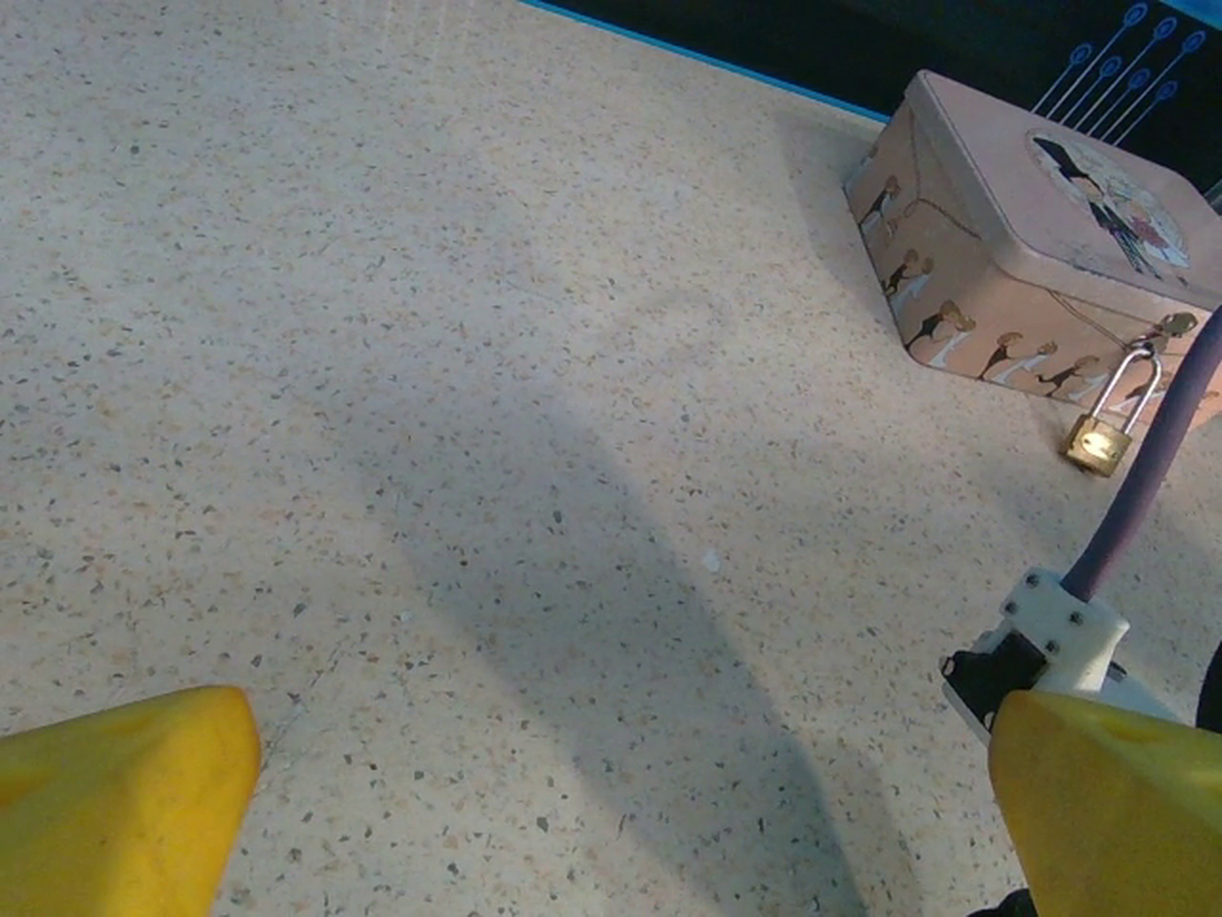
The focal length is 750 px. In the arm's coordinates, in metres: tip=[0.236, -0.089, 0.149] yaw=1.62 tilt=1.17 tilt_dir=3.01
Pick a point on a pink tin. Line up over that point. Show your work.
Pink tin: pixel (1012, 230)
Going straight down, the gripper lands at: (421, 886)
Error right in the image ~ 0.228 m
Error up in the image ~ 0.286 m
Image right, in the arm's axes = (cos(yaw), sin(yaw)) = (cos(1.62), sin(1.62)) = (-0.049, 0.999)
Image up, in the arm's axes = (-sin(yaw), cos(yaw)) = (-0.999, -0.049)
Move = error right * image right + error up * image up = 0.228 * (-0.049, 0.999) + 0.286 * (-0.999, -0.049) = (-0.297, 0.214) m
Target = tip + move = (0.236, -0.089) + (-0.297, 0.214) = (-0.061, 0.125) m
Distance to move = sqrt((-0.297)**2 + 0.214**2) = 0.366 m
Lined up already (within 0.02 m)? 0.366 >= 0.02, so no
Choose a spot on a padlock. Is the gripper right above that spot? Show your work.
Padlock: pixel (1098, 442)
Going straight down, the gripper lands at: (421, 886)
Error right in the image ~ 0.333 m
Error up in the image ~ 0.232 m
Image right, in the arm's axes = (cos(yaw), sin(yaw)) = (cos(1.62), sin(1.62)) = (-0.049, 0.999)
Image up, in the arm's axes = (-sin(yaw), cos(yaw)) = (-0.999, -0.049)
Move = error right * image right + error up * image up = 0.333 * (-0.049, 0.999) + 0.232 * (-0.999, -0.049) = (-0.248, 0.321) m
Target = tip + move = (0.236, -0.089) + (-0.248, 0.321) = (-0.012, 0.232) m
Distance to move = sqrt((-0.248)**2 + 0.321**2) = 0.406 m
Lined up (within 0.02 m)? 0.406 >= 0.02, so no
